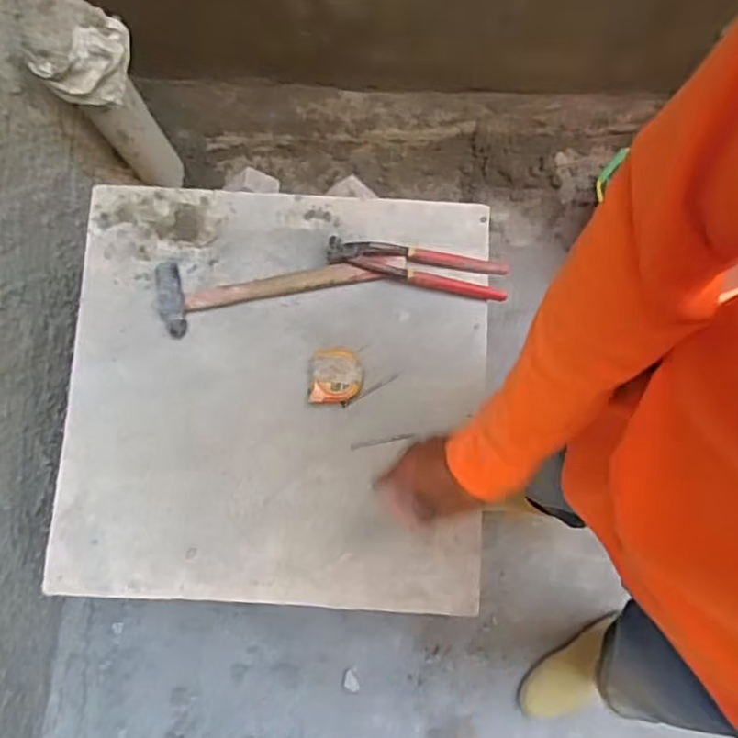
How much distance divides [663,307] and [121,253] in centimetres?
65.2

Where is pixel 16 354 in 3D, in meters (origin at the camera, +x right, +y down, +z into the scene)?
(-0.525, -0.021, 1.029)

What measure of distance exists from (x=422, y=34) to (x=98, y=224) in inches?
28.87

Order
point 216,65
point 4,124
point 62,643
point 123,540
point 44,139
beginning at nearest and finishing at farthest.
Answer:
point 123,540, point 4,124, point 44,139, point 62,643, point 216,65

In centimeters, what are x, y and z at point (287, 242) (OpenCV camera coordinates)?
(-10.2, -15.8, 86.6)

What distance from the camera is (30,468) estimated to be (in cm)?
108.9

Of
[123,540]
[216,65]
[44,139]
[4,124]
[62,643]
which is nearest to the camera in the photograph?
[123,540]

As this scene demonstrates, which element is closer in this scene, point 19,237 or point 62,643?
point 19,237

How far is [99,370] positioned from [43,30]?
467 mm

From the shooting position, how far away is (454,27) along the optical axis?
4.081ft

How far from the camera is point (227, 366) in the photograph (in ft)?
2.749

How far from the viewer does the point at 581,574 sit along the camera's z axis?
134.6cm

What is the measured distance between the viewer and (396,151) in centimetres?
146.9

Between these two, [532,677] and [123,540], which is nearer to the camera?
[123,540]

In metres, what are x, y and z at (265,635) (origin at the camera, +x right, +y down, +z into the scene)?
(-0.194, 0.501, 1.298)

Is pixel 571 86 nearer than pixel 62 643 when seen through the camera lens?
No

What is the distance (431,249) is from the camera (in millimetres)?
868

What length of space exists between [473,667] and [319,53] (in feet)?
3.894

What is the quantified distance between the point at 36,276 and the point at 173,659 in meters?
0.735

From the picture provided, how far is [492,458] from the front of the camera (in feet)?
1.794

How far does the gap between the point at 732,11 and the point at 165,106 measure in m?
1.048

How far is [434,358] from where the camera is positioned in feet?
2.737

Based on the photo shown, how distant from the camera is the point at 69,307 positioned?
1166mm
